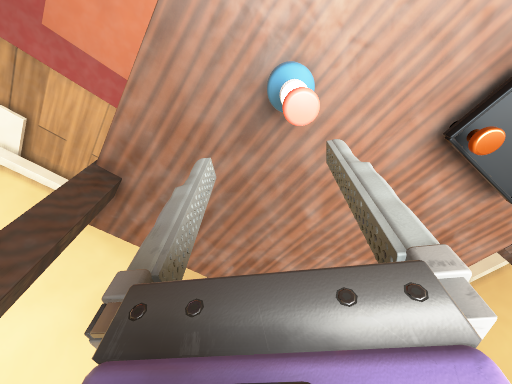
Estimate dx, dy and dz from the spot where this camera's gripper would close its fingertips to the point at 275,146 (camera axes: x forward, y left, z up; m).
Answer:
(0.191, -0.021, 0.047)

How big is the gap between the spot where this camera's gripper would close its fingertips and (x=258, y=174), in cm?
21.9

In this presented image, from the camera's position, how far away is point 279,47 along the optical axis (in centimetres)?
28.7

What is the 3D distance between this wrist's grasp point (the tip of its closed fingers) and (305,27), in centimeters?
20.9

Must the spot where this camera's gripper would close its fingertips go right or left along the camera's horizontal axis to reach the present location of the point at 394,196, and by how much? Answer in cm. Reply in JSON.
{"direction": "right", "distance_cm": 4.9}

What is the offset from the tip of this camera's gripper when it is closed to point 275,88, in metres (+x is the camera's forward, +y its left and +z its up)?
(0.115, -0.015, 0.102)

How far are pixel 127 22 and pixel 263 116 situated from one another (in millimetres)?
948

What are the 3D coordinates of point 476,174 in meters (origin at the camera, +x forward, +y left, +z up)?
(0.376, -0.356, 0.028)

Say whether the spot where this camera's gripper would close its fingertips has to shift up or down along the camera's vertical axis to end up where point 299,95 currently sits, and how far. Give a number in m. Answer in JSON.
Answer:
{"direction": "up", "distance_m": 0.063}

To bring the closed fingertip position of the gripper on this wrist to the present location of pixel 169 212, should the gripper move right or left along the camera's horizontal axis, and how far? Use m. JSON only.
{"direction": "left", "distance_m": 0.051}

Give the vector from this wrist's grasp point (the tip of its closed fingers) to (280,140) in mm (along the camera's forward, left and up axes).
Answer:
(186, -28, 55)

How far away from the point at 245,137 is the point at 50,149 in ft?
4.58

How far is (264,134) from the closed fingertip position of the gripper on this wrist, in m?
0.19

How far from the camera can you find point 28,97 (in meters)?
1.09

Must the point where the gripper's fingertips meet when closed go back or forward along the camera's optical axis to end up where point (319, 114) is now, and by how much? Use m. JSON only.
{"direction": "forward", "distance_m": 0.163}

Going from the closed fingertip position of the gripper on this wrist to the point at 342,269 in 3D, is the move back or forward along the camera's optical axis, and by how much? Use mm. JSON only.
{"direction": "back", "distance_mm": 106}

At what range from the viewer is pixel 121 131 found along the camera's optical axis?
0.35 metres

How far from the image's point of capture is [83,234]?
3.869ft

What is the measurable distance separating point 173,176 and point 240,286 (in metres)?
0.36

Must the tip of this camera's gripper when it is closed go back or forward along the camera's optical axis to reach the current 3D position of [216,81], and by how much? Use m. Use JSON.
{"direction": "forward", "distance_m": 0.143}
